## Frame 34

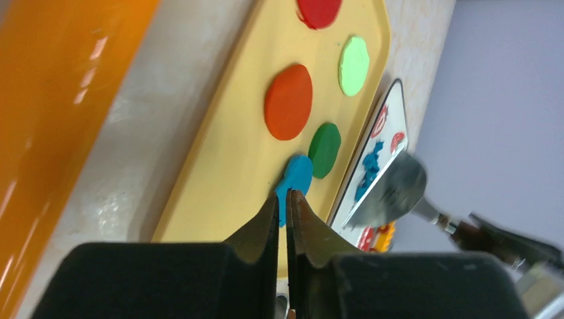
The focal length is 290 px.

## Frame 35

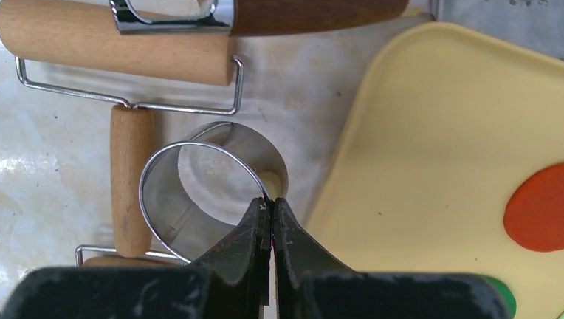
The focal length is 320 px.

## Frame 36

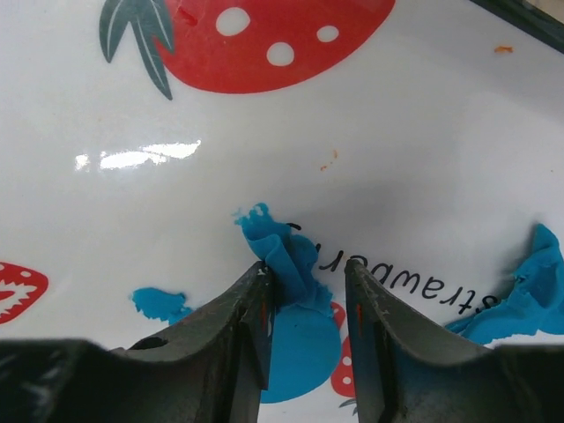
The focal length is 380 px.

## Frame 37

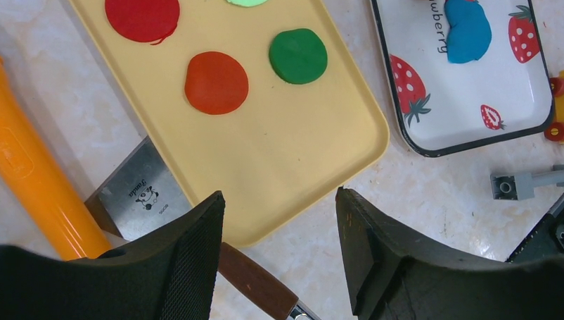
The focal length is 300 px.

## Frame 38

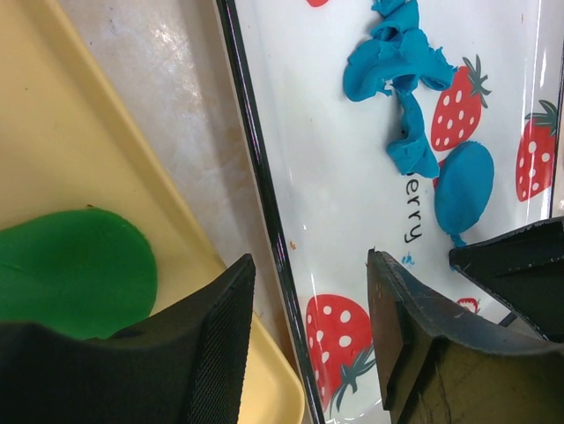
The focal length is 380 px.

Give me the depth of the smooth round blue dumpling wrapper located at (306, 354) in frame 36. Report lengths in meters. I'd say 0.168m.
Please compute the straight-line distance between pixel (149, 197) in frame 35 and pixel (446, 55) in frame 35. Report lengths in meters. Around 0.173m.
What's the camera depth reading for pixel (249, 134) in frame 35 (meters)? 0.178m from the camera.
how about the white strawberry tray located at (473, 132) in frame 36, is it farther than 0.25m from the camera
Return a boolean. False
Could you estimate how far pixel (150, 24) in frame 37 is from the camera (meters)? 0.277m from the camera.
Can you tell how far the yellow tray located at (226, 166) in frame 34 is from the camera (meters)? Around 0.193m.
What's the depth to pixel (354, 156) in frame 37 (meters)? That's 0.332m.
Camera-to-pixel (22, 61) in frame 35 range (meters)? Roughly 0.174m.
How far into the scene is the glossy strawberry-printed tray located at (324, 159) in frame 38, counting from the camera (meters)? Close to 0.181m.
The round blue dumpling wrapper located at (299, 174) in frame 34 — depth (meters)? 0.266m, roughly.
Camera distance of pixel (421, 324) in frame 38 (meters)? Pixel (421, 324) in frame 38 sits about 0.079m away.
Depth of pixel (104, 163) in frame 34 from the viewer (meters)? It's 0.128m away.
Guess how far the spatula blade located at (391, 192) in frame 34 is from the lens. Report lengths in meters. Roughly 0.270m from the viewpoint.
